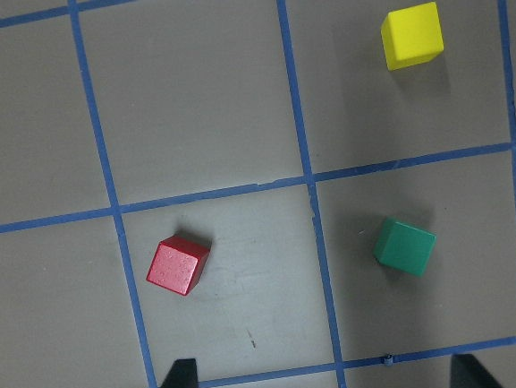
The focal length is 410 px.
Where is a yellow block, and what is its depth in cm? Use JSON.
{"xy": [412, 38], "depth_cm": 42.5}
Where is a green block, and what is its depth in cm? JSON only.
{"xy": [404, 245], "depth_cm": 45.1}
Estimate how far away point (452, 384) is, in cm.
14.5
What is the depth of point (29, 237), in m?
0.518
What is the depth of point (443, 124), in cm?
48.3
